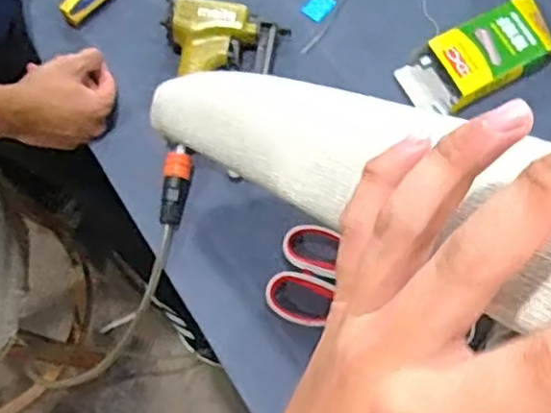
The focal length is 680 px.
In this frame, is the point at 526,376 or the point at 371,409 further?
the point at 371,409

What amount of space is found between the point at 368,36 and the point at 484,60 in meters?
0.137

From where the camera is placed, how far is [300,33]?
30.55 inches

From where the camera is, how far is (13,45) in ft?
2.438

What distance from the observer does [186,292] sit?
0.738m

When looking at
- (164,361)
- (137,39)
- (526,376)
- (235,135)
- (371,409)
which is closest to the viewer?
(526,376)

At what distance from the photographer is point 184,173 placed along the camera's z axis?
728 mm

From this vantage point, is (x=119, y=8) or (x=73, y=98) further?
(x=119, y=8)

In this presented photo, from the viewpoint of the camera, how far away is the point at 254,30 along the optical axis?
76.1cm

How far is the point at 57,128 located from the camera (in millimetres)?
751

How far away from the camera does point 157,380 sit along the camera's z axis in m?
1.468

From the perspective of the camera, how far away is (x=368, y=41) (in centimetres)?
77.4

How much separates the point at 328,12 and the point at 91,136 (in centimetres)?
30.2

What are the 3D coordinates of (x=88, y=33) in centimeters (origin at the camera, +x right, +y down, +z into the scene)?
(-21.7, -20.3, 81.3)

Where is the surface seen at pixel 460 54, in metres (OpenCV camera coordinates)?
(0.203, -0.167, 0.729)

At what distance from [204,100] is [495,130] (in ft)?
0.970

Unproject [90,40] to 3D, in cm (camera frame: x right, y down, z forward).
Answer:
(-21.4, -19.4, 81.2)

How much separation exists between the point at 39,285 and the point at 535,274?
143.4cm

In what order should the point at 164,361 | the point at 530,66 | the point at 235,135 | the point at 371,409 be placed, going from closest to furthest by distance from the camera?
the point at 371,409 < the point at 235,135 < the point at 530,66 < the point at 164,361

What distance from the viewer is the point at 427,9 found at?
781 millimetres

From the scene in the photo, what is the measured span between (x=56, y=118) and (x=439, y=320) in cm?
62.5

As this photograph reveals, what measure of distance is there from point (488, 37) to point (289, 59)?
0.221m
